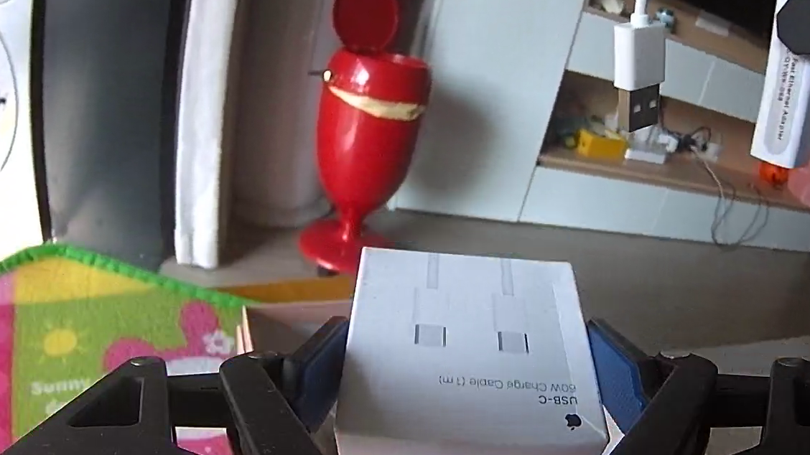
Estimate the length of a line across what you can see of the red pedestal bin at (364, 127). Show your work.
Physical size ≈ 23.5 cm
Edge pixels: (317, 119), (418, 133)
Size in pixels = √((418 − 317)² + (133 − 119)²) = 102 px
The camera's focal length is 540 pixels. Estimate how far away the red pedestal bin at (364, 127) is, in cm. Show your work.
Distance from the camera = focal length × physical size / size in pixels = 540 × 23.5 / 102 = 124.4 cm
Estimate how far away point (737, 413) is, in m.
0.086
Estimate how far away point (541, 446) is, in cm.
10.7
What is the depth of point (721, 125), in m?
2.263
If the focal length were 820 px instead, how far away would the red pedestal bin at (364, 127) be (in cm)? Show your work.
Distance from the camera = focal length × physical size / size in pixels = 820 × 23.5 / 102 = 188.9 cm
